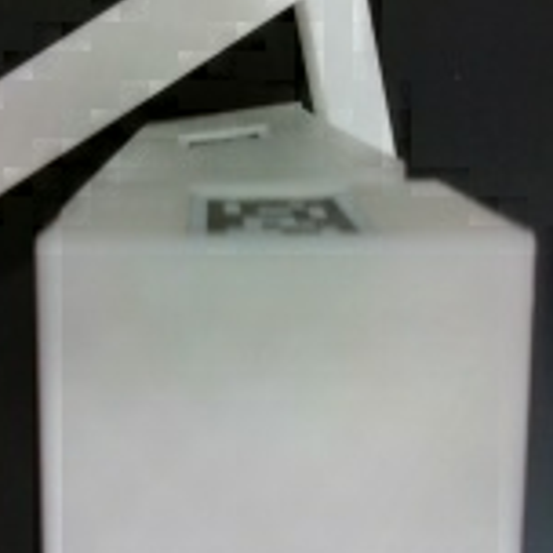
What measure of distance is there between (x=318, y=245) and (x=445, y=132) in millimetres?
187

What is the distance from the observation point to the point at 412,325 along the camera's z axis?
0.063m

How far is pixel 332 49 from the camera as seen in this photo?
0.191 metres

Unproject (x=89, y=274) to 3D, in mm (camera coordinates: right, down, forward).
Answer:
(-19, 0, 59)

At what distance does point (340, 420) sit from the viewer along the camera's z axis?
0.063 meters

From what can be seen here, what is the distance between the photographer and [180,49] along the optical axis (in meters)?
0.191

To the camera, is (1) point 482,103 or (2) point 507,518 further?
(1) point 482,103

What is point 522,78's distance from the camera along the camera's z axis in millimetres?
235

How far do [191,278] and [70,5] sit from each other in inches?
7.02

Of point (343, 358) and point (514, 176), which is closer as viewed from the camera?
point (343, 358)

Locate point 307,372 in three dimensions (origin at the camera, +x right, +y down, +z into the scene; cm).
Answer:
(0.3, 0.6, 6.2)

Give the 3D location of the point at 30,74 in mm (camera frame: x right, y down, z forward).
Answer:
(-82, -38, 186)

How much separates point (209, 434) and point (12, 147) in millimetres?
154

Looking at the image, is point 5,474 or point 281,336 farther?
point 5,474

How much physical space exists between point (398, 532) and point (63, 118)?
0.157 m

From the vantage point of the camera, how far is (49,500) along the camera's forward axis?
62 mm

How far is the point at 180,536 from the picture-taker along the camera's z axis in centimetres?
6.4

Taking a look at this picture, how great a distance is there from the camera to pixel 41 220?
0.727 ft

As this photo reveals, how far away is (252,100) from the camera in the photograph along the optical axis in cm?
22.5

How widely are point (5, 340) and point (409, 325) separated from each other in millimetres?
204

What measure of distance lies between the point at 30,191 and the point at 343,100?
123 mm
